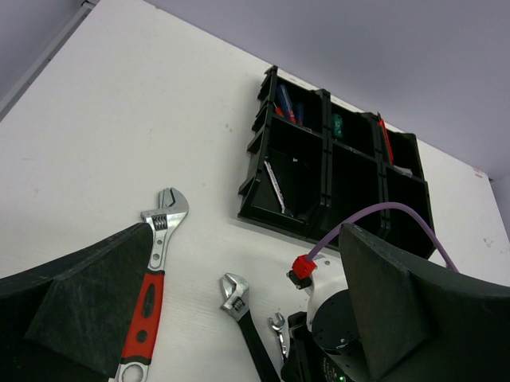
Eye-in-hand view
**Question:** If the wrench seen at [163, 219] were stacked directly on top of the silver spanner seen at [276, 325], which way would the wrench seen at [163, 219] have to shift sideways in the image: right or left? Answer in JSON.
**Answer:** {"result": "right"}

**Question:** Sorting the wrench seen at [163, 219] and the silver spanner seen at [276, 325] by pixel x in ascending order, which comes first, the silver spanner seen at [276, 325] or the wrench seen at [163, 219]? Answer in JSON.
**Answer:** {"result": "the wrench"}

